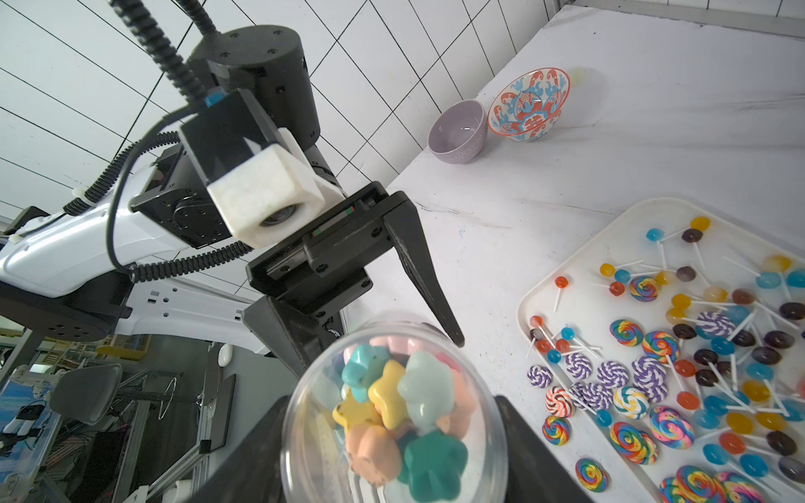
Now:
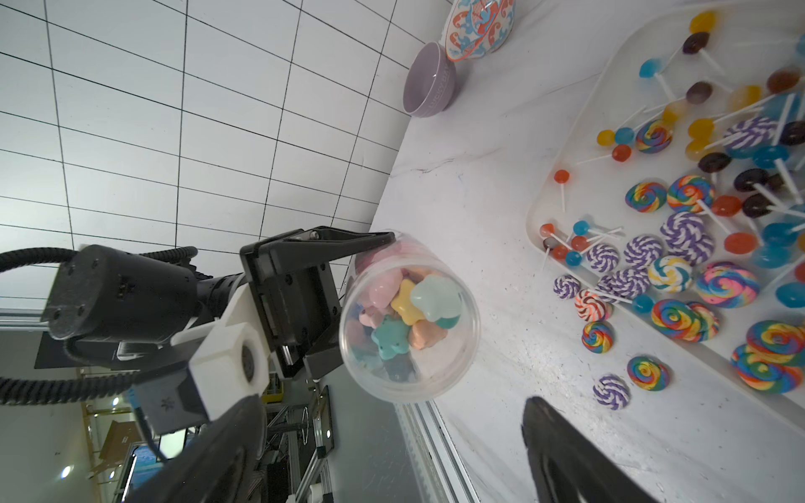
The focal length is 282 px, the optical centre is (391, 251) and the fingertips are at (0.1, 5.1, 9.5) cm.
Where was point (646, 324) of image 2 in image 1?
[603, 435]
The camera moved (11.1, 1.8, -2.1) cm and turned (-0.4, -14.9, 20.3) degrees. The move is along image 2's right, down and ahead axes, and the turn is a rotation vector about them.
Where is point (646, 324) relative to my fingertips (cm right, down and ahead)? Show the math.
Same point in image 1: (603, 435)
Lens distortion: small
Corrected for the turn = (603, 435) rotated by (0.4, 14.9, -20.3) degrees = (825, 365)
Disparity in x = 825 − 646 = 179 px
Pixels from centre = 825 − 391 = 434 px
Depth = (focal length × move right − pixels from centre × move ahead) ÷ disparity = (282 × 11.1 − 434 × (-2.1)) ÷ 179 = (3130.2 − (-911.4)) ÷ 179 = 4041.6 ÷ 179 = 22.6 cm
Right of the camera ≈ 20.6 cm
Down from the camera ≈ 5.5 cm
Offset = (right, down, depth) − fingertips = (20.6, 5.5, 22.6) − (0.1, 5.1, 9.5) = (20.5, 0.4, 13.1) cm
Between the fingers? no
